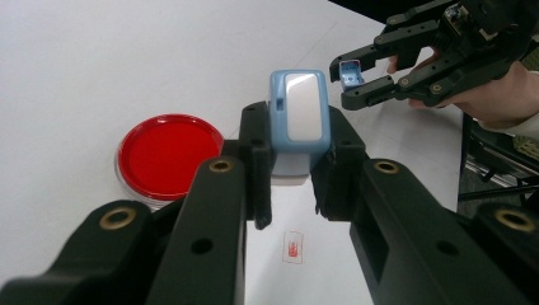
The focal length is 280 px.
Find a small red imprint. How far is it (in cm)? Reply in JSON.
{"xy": [293, 245], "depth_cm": 18.9}
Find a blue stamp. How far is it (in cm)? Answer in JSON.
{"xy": [300, 125], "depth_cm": 8.9}
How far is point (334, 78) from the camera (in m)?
0.243
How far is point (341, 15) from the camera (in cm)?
43.7
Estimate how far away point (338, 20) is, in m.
0.423
